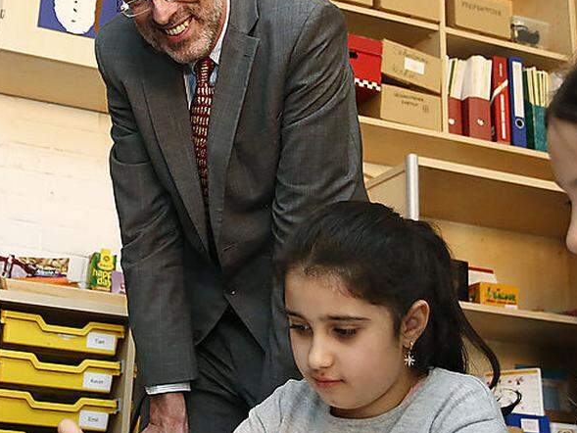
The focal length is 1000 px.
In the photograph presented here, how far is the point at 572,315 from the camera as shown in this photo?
3210 mm

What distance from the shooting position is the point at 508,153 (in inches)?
134

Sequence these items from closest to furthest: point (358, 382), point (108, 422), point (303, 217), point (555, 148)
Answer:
1. point (555, 148)
2. point (358, 382)
3. point (303, 217)
4. point (108, 422)

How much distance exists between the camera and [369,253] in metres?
1.47

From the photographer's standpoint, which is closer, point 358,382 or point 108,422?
point 358,382

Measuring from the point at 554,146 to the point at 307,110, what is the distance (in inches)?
30.4

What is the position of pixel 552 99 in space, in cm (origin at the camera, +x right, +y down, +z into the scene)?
(28, -12, 106)

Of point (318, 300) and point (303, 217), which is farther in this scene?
point (303, 217)

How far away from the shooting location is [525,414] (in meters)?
3.06

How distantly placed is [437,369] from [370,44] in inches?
77.4

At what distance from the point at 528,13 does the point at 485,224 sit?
0.91 meters

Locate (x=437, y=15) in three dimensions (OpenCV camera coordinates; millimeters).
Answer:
(516, -697, 3488)

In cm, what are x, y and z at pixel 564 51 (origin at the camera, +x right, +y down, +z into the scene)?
(101, -60, 368)

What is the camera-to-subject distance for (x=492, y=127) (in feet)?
11.3

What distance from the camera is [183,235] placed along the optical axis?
6.05ft

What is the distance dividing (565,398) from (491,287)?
22.4 inches

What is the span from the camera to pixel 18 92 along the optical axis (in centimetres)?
322

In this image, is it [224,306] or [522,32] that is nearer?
[224,306]

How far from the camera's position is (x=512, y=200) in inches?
131

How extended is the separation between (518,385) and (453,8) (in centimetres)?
135

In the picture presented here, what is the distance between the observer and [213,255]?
5.84ft

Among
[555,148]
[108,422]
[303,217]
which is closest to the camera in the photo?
[555,148]

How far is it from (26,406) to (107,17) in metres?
1.19
